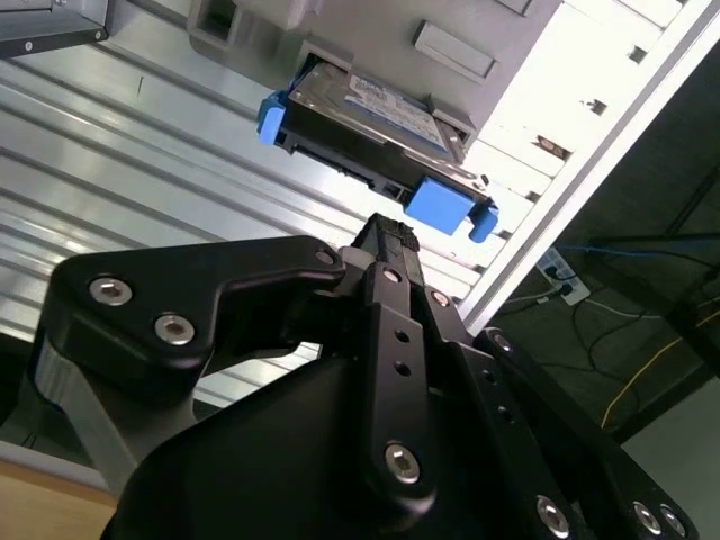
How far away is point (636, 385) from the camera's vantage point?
62.49 inches

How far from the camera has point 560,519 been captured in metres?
0.07

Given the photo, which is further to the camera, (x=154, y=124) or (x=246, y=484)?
(x=154, y=124)

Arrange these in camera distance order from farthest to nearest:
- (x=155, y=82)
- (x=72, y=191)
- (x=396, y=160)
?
(x=72, y=191), (x=155, y=82), (x=396, y=160)

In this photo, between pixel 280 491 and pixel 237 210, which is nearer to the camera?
pixel 280 491

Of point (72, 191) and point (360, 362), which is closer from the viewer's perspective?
point (360, 362)

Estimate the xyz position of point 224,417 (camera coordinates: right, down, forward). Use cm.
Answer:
(-2.1, 2.4, 6.9)

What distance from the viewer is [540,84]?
0.32 meters

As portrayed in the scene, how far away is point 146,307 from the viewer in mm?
75

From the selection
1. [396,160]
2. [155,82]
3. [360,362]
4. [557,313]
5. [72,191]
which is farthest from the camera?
[557,313]

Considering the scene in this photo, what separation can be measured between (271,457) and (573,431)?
70 mm

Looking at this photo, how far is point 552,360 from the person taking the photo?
1549 mm

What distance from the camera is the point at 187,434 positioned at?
64 millimetres

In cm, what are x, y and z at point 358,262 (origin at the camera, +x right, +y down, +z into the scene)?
(0.0, -0.1, 13.4)

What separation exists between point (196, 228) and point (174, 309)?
1.129 ft

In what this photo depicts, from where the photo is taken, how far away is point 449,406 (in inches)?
3.69

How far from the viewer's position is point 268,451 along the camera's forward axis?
0.07 metres

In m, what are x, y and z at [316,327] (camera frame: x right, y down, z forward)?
(-0.011, 0.016, 0.113)

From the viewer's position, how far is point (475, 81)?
1.010 ft

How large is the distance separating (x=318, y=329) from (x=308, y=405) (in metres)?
0.04

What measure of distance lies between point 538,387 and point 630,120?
0.31 meters

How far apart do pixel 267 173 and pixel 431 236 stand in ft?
0.50
